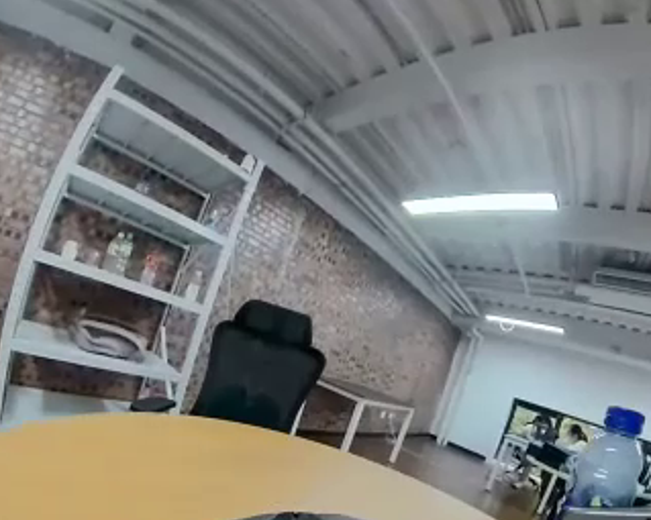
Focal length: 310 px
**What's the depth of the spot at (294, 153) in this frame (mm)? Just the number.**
2865

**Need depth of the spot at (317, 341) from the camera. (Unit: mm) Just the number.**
3133

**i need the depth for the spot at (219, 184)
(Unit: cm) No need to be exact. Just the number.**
202

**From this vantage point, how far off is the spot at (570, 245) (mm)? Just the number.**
3022

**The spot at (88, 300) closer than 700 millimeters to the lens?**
nope

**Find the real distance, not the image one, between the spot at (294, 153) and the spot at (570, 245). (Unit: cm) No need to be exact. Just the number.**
298

